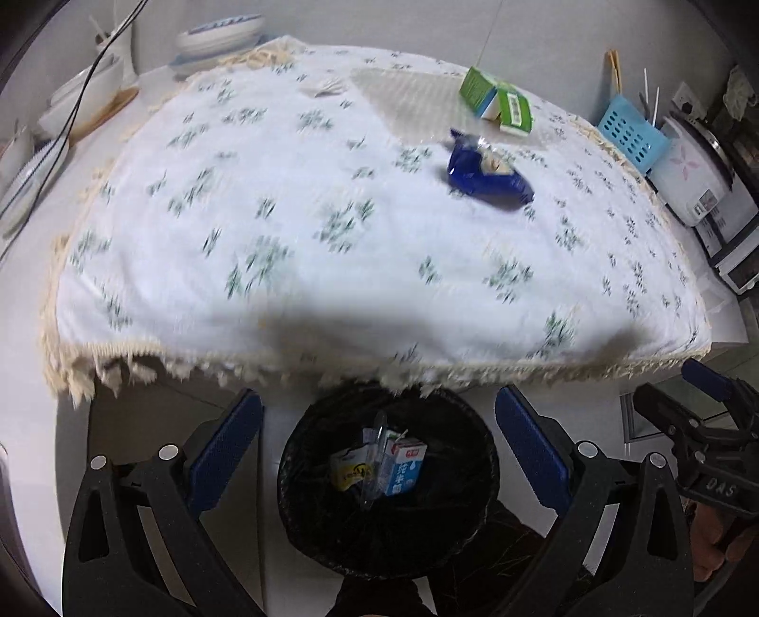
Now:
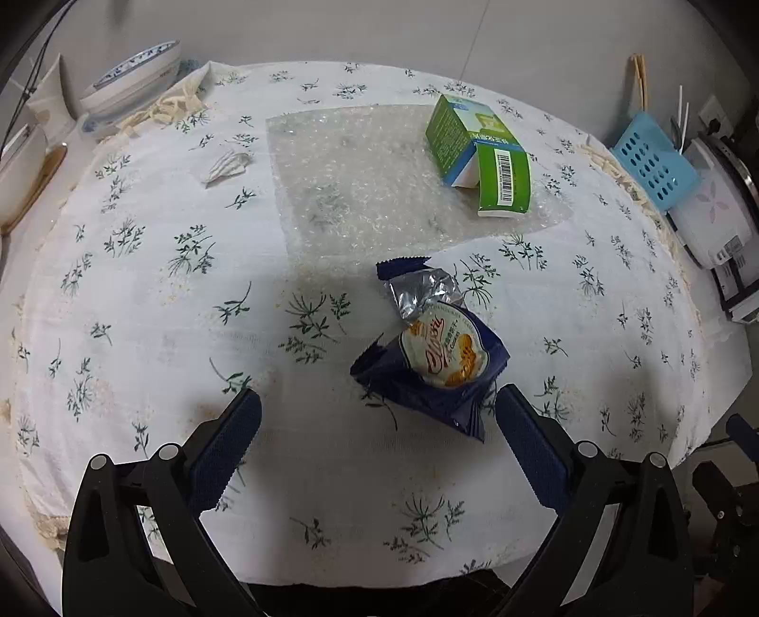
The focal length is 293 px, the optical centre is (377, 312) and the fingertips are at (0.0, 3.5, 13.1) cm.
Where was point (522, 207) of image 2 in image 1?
[527, 128]
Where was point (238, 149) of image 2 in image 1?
[336, 80]
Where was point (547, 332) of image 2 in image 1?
[555, 194]
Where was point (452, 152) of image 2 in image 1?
[480, 96]
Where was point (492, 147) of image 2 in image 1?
[506, 92]
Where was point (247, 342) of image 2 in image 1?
[369, 158]
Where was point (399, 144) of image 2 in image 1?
[444, 94]
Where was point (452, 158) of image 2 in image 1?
[480, 100]
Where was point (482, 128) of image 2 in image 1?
[498, 83]
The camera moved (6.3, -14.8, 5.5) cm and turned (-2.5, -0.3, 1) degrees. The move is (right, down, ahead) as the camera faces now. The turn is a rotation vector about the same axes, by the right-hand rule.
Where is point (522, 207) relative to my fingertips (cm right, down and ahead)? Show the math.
Match in image 1: (527, 128)
Lens distortion: too large to triangulate
Estimated depth ≈ 18.9 cm
Right of the camera ≈ 10.9 cm
Down from the camera ≈ -7.9 cm
From the fingertips = (right, down, depth) - fingertips = (10.9, -7.9, 18.9) - (0.0, 3.5, 13.1) = (10.9, -11.4, 5.8) cm
Between the fingers? no
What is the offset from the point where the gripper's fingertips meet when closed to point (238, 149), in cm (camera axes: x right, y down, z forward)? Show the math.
Match in image 1: (336, 80)
Lens distortion: too large to triangulate
Estimated depth ≈ 18.3 cm
Right of the camera ≈ -10.7 cm
Down from the camera ≈ -12.7 cm
From the fingertips = (right, down, depth) - fingertips = (-10.7, -12.7, 18.3) - (0.0, 3.5, 13.1) = (-10.7, -16.2, 5.2) cm
Between the fingers? no
